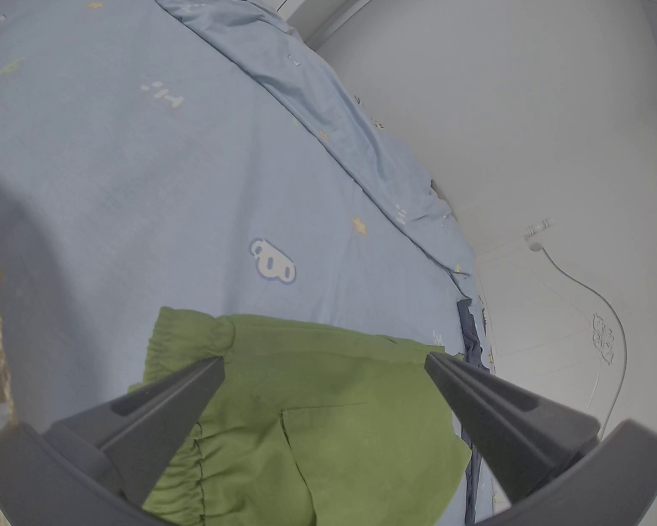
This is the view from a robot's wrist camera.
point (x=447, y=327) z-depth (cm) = 51.4
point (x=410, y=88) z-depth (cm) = 100.7
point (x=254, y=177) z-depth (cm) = 22.1
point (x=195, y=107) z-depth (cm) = 18.8
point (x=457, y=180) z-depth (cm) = 139.4
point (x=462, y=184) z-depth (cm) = 140.2
